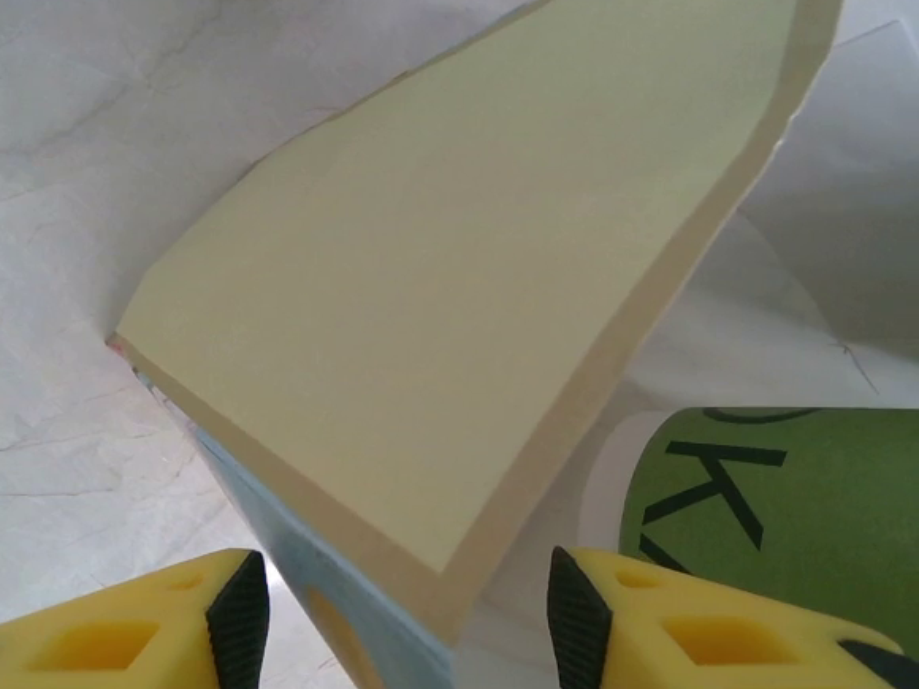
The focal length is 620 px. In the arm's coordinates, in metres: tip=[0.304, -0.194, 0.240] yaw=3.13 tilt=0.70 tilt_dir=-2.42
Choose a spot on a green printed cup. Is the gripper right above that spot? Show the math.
Green printed cup: pixel (826, 502)
Going straight down, the gripper lands at: (146, 423)
Gap right in the picture ≈ 0.086 m
Gap up in the picture ≈ 0.003 m
Picture right, in the arm's axes = (cos(yaw), sin(yaw)) = (cos(3.13), sin(3.13)) = (-1.000, 0.012)
Picture up, in the arm's axes = (-sin(yaw), cos(yaw)) = (-0.012, -1.000)
Move = gap right · picture right + gap up · picture up = 0.086 · (-1.000, 0.012) + 0.003 · (-0.012, -1.000) = (-0.086, -0.002) m
Goal = tip + move = (0.304, -0.194) + (-0.086, -0.002) = (0.218, -0.196) m
Length of the move = √((-0.086)² + (-0.002)²) = 0.086 m
Lined up (within 0.02 m)? 0.086 ≥ 0.02, so no
